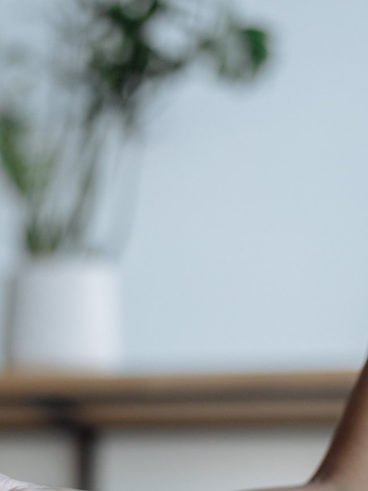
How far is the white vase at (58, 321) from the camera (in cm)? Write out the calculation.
Endpoints: (65, 257), (65, 371)
Actual size ≈ 12.9 cm
Apparent size = 371 − 257 = 114 px
Focal length ≈ 2860 px
Depth = focal length × actual size / apparent size = 2860 × 12.9 / 114 = 323.6 cm
